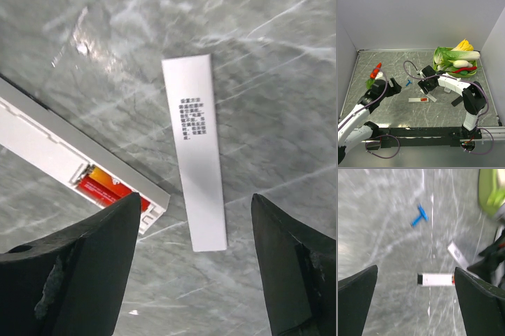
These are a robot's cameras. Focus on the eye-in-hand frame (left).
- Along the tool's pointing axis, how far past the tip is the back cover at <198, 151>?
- 47 millimeters
